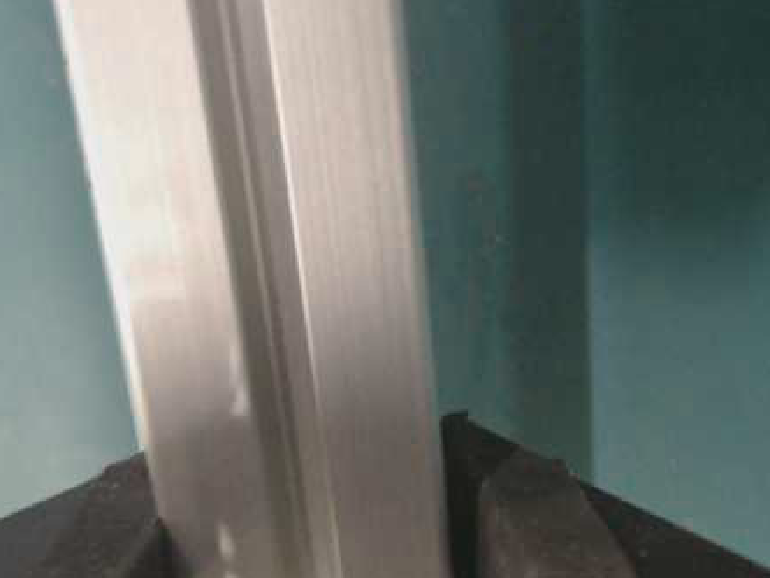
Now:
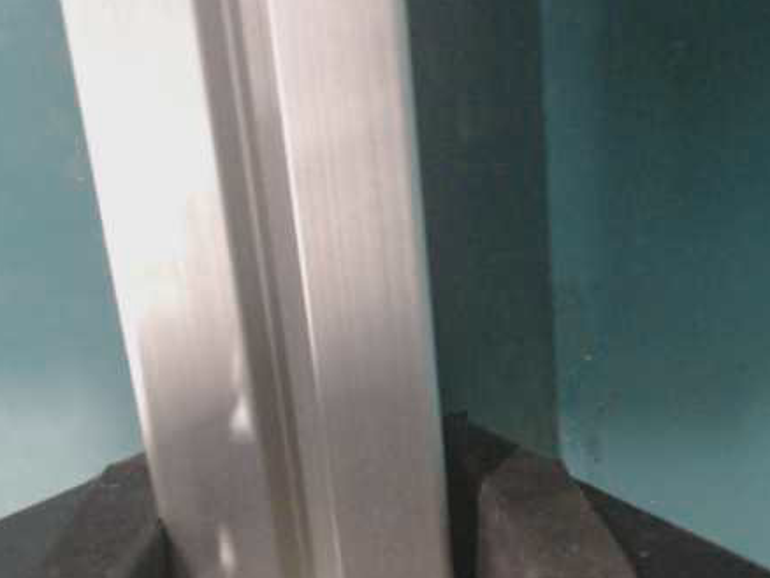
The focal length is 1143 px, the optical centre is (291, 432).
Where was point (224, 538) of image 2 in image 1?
moved
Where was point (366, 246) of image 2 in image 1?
moved
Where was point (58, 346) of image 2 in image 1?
[22, 231]
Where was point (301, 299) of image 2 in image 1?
moved
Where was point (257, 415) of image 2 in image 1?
moved
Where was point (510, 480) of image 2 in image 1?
on the gripper
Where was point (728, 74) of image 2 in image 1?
out of view
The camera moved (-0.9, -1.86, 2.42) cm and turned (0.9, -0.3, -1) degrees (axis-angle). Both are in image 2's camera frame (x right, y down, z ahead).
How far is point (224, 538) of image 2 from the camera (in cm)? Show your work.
In image 1: it moved, so can't triangulate
Estimated depth ≈ 11.5 cm
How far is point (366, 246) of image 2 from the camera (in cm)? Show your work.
In image 1: it moved, so can't triangulate
Estimated depth ≈ 10.5 cm
